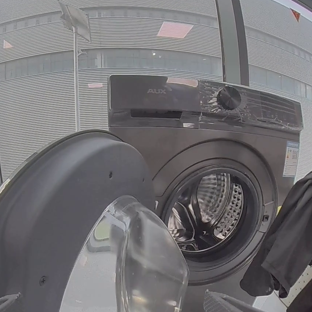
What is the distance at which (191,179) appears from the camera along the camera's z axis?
49.3cm

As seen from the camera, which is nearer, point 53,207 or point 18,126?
point 53,207

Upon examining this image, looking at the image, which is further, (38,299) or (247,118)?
(247,118)

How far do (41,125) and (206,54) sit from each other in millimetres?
1080

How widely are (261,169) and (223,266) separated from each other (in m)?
0.328

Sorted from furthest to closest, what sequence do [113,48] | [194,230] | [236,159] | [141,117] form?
[113,48] → [194,230] → [236,159] → [141,117]

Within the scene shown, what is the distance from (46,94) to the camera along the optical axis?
0.980 m

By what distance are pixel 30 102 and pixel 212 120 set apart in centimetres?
99.9

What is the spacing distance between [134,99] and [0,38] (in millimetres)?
1171

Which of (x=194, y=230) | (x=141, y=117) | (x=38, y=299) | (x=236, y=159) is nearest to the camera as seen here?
(x=38, y=299)

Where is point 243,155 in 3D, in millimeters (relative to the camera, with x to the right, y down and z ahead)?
(242, -8, 528)

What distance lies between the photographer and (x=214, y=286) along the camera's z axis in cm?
55.4

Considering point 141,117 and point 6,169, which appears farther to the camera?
point 6,169

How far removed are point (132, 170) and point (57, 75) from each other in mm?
1006

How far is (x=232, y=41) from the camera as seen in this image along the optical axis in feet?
3.573

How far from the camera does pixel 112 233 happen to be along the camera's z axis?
19.8 centimetres

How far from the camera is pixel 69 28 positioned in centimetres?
96.0

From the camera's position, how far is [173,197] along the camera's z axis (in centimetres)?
48.7

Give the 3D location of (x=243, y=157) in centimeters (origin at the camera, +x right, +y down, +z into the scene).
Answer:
(24.2, -0.3, 52.9)

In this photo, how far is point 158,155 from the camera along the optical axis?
0.467 meters

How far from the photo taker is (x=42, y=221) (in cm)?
10.8

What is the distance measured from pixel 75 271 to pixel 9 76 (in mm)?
1255

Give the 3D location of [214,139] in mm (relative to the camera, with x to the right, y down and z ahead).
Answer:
(147, -44, 494)
